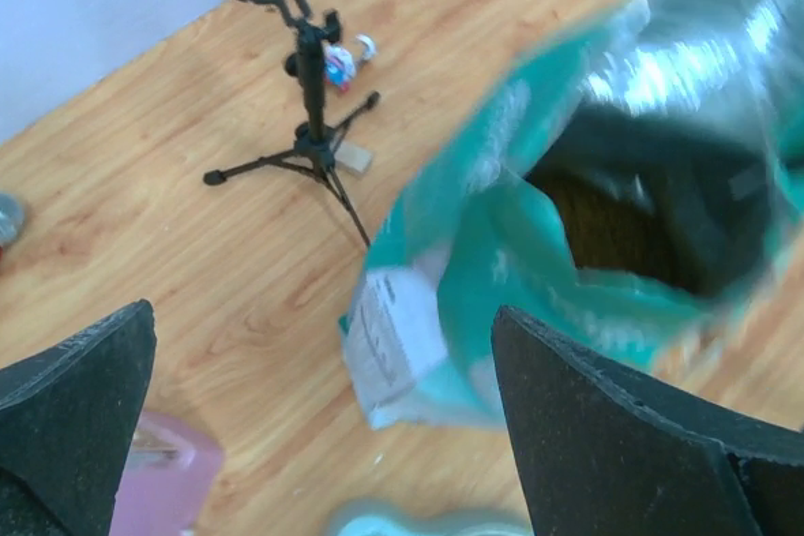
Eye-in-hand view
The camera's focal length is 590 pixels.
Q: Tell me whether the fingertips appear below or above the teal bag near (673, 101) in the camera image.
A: Below.
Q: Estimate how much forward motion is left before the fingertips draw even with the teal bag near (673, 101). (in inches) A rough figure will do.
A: About 4 inches.
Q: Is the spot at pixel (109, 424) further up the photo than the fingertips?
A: No.
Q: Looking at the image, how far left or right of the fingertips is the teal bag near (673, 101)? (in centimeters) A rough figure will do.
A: 13 centimeters right.
